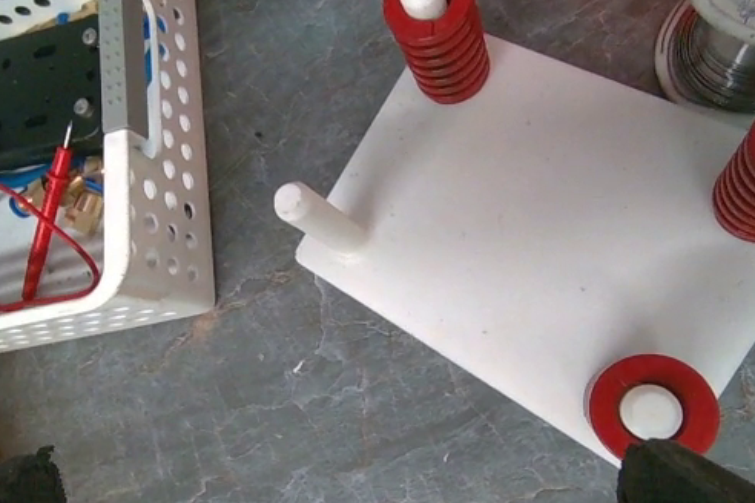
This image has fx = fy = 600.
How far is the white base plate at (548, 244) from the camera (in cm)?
21.5
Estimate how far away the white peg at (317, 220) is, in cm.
20.5
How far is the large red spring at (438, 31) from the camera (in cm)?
20.2
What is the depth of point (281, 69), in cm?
29.2
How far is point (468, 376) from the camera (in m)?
0.234
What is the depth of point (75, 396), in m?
0.307
